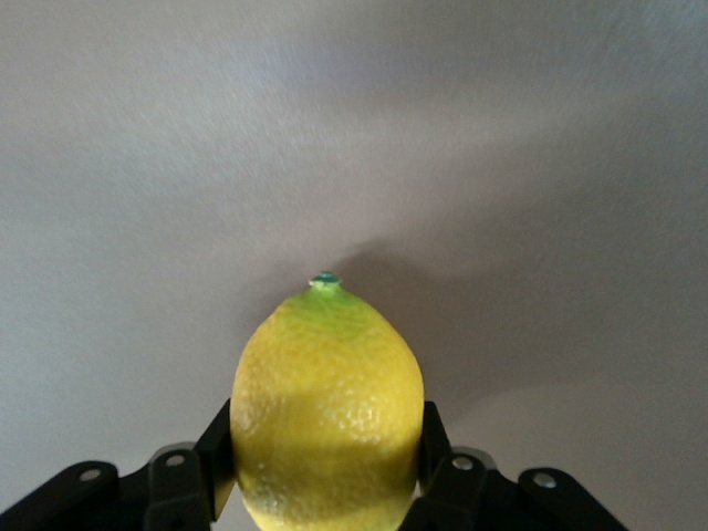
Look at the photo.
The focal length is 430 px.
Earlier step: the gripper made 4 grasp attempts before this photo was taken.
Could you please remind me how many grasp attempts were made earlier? The gripper made 4 grasp attempts earlier.
How far is the lemon near (x=329, y=408) from where the picture was taken? Round it. 11 cm
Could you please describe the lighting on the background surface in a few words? Dim and uneven, with soft shadows
How distant is the spot at pixel (x=648, y=85) from the lemon near (x=329, y=408)? Round it. 13 cm
How far is the spot at pixel (x=467, y=276) from where the picture was taken? Round it. 16 cm
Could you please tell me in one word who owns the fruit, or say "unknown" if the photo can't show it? Unknown
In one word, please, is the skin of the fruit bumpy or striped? Bumpy
